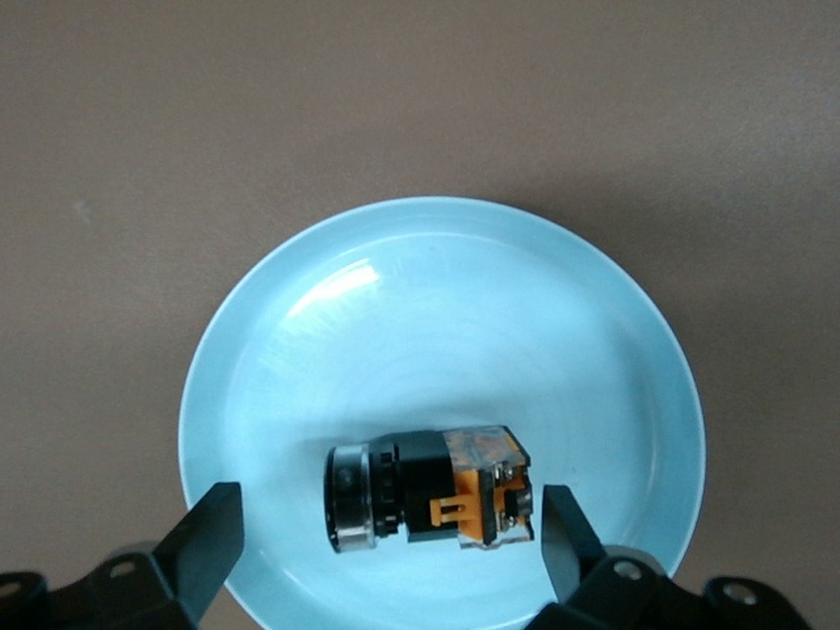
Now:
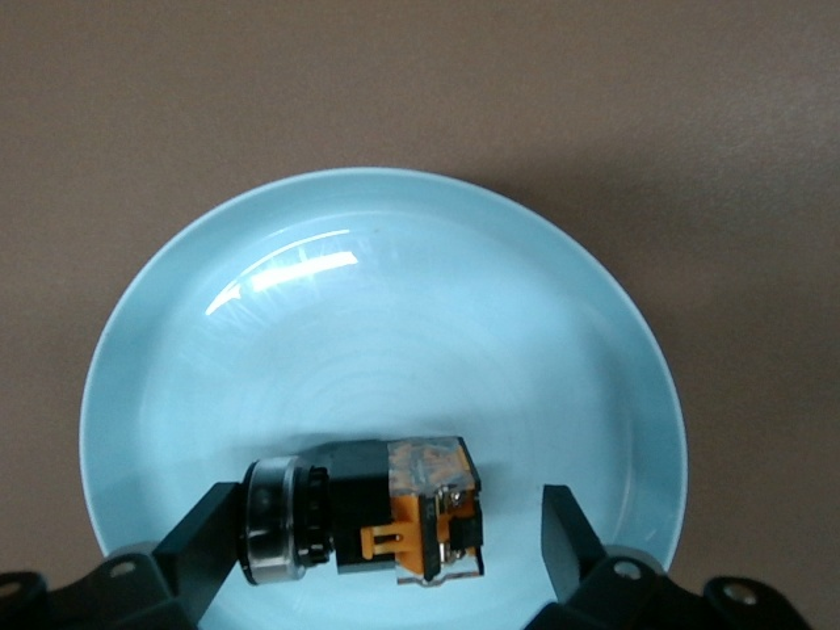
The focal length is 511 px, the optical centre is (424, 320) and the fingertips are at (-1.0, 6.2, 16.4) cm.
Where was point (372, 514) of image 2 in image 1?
[439, 488]
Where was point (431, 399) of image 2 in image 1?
[479, 392]
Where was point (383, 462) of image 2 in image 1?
[442, 447]
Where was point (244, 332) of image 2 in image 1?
[316, 338]
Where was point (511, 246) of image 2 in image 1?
[547, 258]
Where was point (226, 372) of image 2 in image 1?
[300, 372]
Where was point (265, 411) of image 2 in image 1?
[335, 406]
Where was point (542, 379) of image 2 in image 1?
[574, 373]
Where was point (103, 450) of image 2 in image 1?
[195, 445]
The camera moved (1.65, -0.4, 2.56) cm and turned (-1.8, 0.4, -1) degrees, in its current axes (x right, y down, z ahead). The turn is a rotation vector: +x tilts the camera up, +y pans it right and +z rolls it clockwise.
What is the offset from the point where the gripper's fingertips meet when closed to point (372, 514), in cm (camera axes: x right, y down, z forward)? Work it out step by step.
Same point in image 1: (439, 488)
Lens distortion: small
Corrected for the turn = (439, 488) rotated by (1.8, -0.4, 1) degrees = (433, 471)
Shift in x = 433 − 372 = 61 px
Pixels from centre = 433 − 424 = 9 px
Depth = (focal length × move right − pixels from centre × move ahead) / shift = (511 × 1.65 − 9 × 2.56) / 61 = (843.15 − 23.04) / 61 = 820.11 / 61 = 13.4 cm
Right of the camera = (x − centre x) × depth / focal length = (372 − 424) × 13.4 / 511 = -1.4 cm
Down from the camera = (y − centre y) × depth / focal length = (514 − 320) × 13.4 / 511 = 5.1 cm
Offset = (right, down, depth) − fingertips = (-1.4, 5.1, 13.4) − (-1.0, 6.2, 16.4) = (-0.4, -1.1, -3.0) cm
Between the fingers? maybe
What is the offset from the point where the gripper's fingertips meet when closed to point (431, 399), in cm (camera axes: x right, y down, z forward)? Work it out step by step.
Same point in image 1: (479, 392)
Lens distortion: small
Corrected for the turn = (479, 392) rotated by (1.8, -0.4, 1) degrees = (474, 377)
Shift in x = 474 − 431 = 43 px
Pixels from centre = 474 − 424 = 50 px
Depth = (focal length × move right − pixels from centre × move ahead) / shift = (511 × 1.65 − 50 × 2.56) / 43 = (843.15 − 128) / 43 = 715.15 / 43 = 16.6 cm
Right of the camera = (x − centre x) × depth / focal length = (431 − 424) × 16.6 / 511 = 0.2 cm
Down from the camera = (y − centre y) × depth / focal length = (399 − 320) × 16.6 / 511 = 2.6 cm
Offset = (right, down, depth) − fingertips = (0.2, 2.6, 16.6) − (-1.0, 6.2, 16.4) = (1.2, -3.6, 0.2) cm
Between the fingers? no
